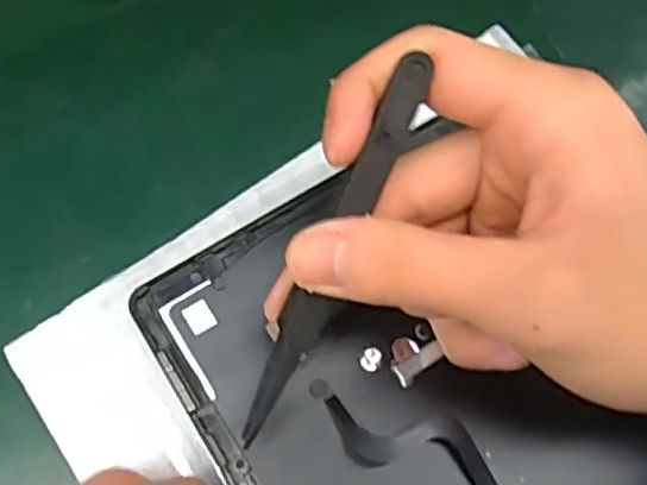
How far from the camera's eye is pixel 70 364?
0.229 m

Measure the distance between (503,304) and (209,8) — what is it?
6.66 inches

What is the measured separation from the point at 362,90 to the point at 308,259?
0.148ft

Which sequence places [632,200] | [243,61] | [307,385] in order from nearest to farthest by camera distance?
[632,200], [307,385], [243,61]

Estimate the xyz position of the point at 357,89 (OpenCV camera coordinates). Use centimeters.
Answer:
(0.9, -3.9, 18.9)

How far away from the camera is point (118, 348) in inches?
9.07

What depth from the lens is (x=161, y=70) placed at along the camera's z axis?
26.5 centimetres

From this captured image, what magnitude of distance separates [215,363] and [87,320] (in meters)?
0.043

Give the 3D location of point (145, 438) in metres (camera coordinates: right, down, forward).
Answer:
(-0.054, 0.060, 0.225)

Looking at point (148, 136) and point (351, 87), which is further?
point (148, 136)

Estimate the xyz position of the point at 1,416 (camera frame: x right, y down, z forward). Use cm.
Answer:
(-10.0, 5.4, 22.8)

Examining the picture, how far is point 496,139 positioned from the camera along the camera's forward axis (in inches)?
7.42

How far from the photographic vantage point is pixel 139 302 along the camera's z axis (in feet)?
0.769

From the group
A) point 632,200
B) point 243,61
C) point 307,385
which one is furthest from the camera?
point 243,61

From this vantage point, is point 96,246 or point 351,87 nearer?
point 351,87

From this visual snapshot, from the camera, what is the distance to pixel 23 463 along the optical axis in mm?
224

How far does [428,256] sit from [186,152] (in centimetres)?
11.1

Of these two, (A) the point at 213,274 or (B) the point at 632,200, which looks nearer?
(B) the point at 632,200

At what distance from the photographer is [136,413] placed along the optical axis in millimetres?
227

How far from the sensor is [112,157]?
25.1 cm

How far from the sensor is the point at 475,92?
186mm

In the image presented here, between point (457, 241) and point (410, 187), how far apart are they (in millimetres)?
31

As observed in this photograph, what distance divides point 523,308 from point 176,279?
0.116 meters
